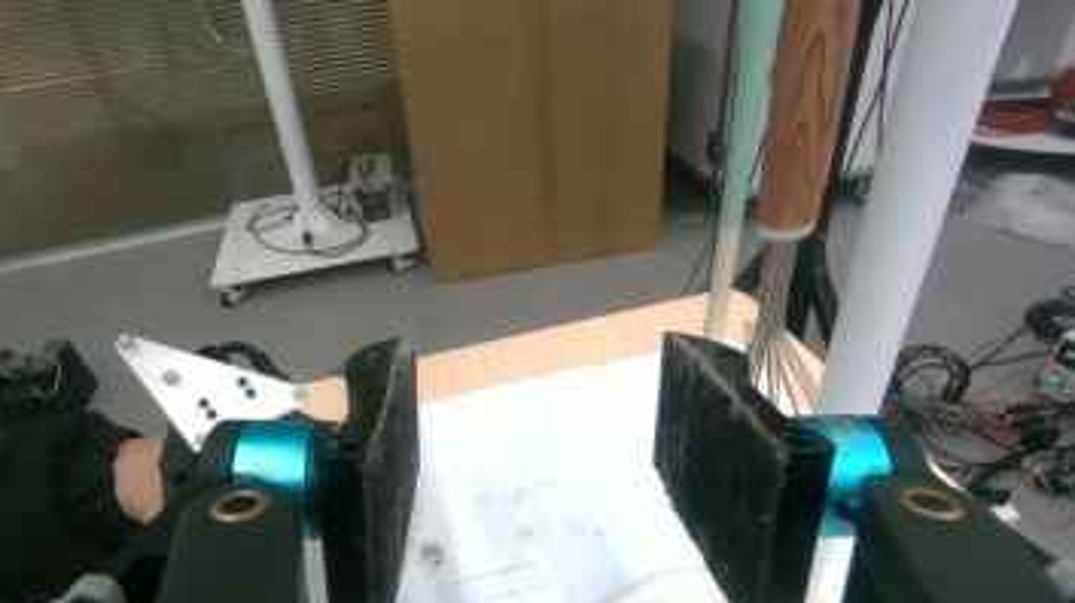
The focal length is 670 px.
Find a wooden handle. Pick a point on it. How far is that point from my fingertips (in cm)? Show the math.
Where the fingertips would meet: at (525, 403), depth ≈ 11.2 cm
Wooden handle: at (784, 220), depth ≈ 21.3 cm
Forward = object depth - fingertip depth = 21.3 - 11.2 = 10.1 cm
Right of the fingertips ≈ 9.2 cm
Down from the fingertips ≈ -5.3 cm
Straight-line distance = √(forward² + right² + down²) = √(10.1² + 9.2² + (-5.3)²) = 14.7 cm
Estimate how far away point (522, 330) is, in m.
1.842
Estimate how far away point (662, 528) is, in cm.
49.0
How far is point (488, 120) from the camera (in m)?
1.808
